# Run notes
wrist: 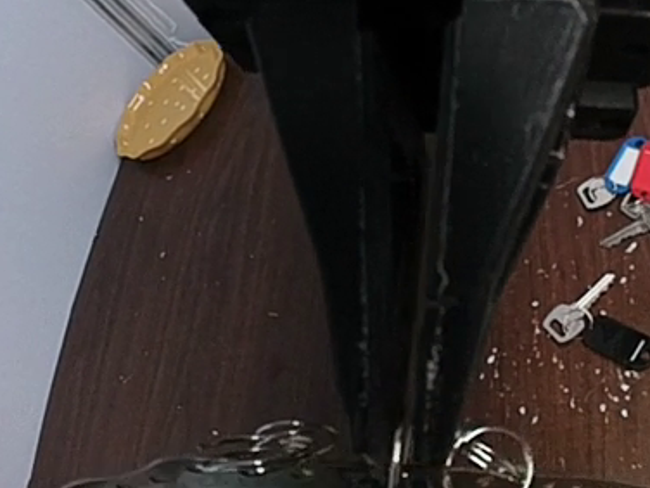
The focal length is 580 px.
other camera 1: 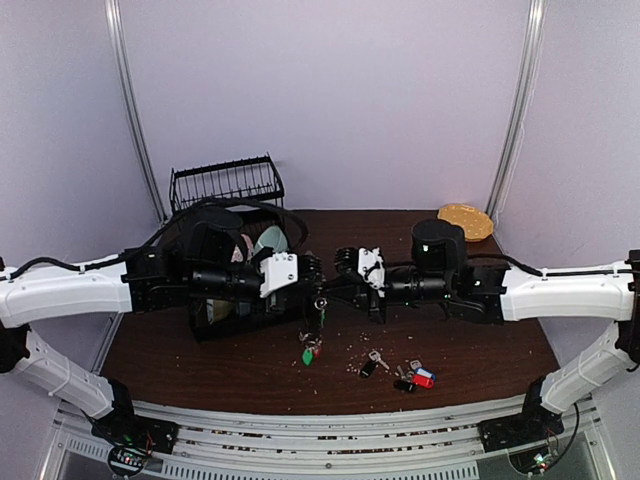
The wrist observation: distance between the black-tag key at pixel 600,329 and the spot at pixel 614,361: 2.1 centimetres.
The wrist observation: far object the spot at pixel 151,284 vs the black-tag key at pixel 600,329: The spot at pixel 151,284.
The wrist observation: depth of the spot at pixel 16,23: 65.5 centimetres.
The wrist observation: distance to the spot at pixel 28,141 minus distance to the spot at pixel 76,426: 10.3 centimetres.
